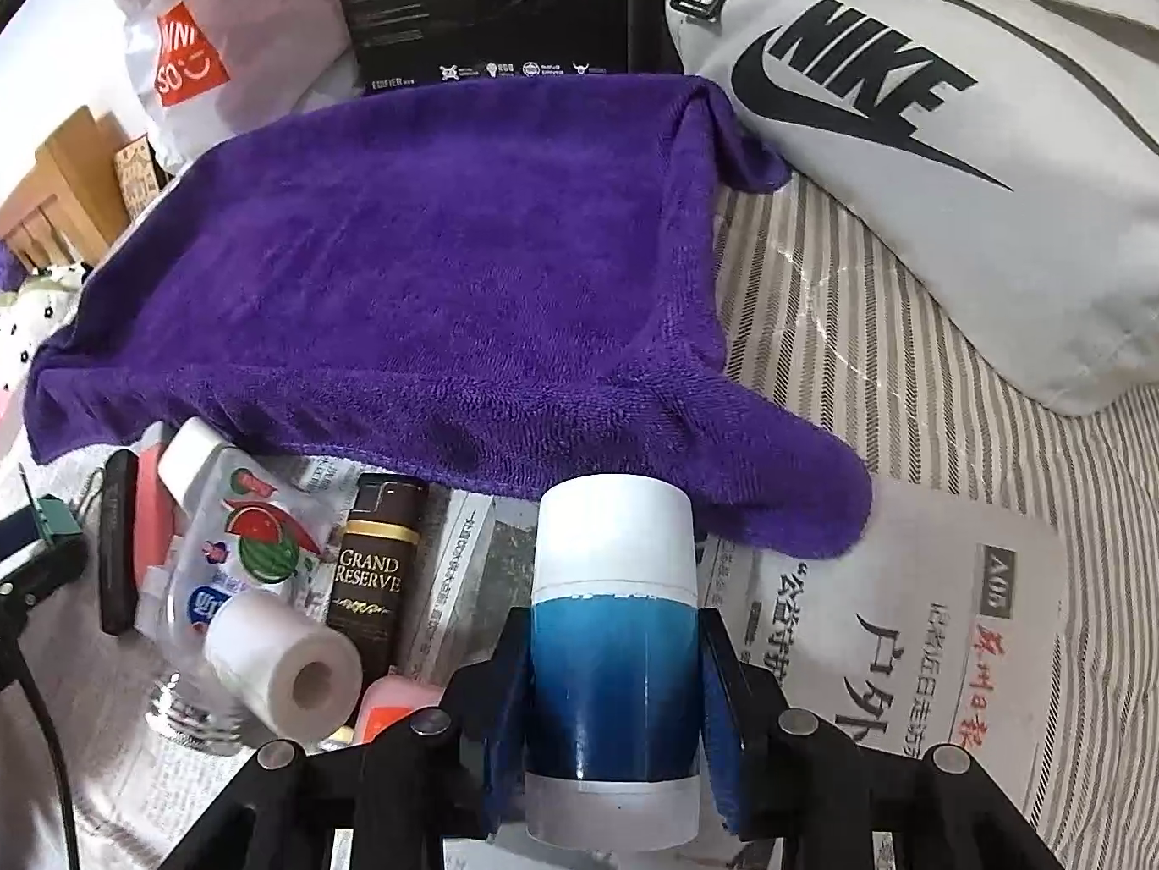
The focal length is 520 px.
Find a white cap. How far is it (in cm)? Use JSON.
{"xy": [610, 531], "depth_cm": 10.1}
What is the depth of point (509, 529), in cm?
14.0
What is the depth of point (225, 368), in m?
0.124
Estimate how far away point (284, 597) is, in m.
0.117
